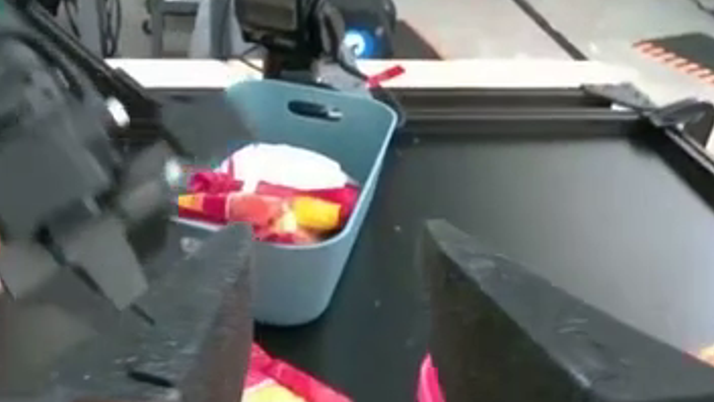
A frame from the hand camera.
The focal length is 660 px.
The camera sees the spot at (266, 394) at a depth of 34.1 centimeters.
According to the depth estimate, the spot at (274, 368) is 35.8 centimeters from the camera.
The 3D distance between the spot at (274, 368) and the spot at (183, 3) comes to 249.8 centimeters.
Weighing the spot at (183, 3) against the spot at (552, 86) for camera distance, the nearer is the spot at (552, 86).
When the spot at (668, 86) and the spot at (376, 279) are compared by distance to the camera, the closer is the spot at (376, 279).
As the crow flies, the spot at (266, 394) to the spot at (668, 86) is 315.1 centimeters.
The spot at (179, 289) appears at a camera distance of 7.9 centimeters.
